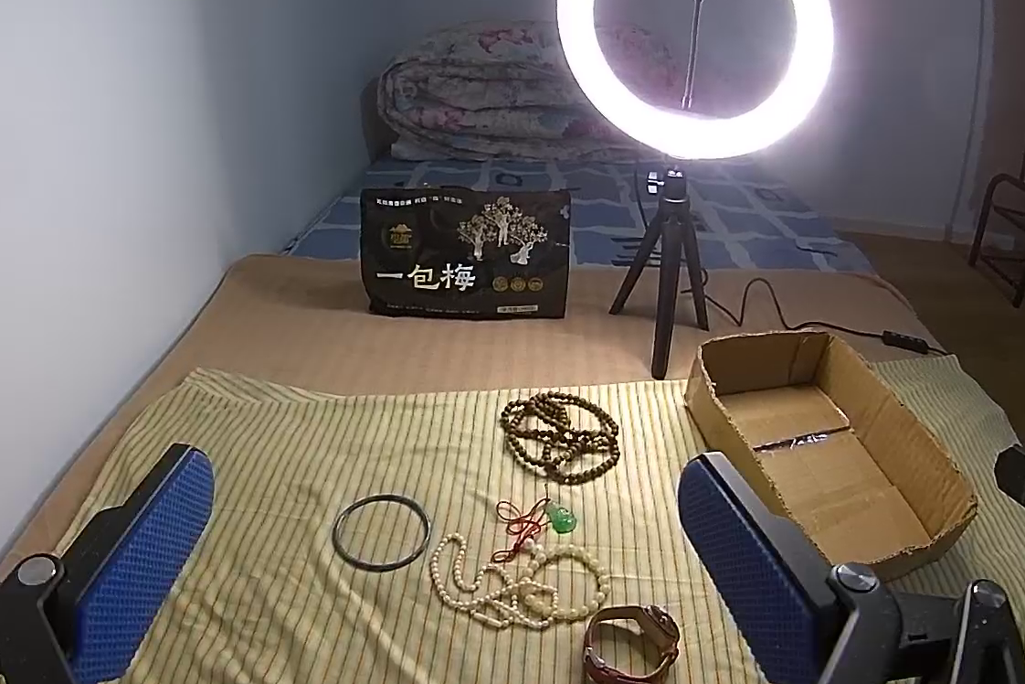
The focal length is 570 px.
Query: What's the minimum gripper opening that fits around the black snack bag (cm)?
Result: 14.6 centimetres
Query: How far is it from the corrugated cardboard box seen at (801, 415) over to the brown leather watch seen at (659, 625) (cm)?
Result: 27.7 centimetres
Query: Next, the distance between the small tripod seen at (674, 225) and the black snack bag seen at (440, 250). Give it in cm.
Result: 25.6 centimetres
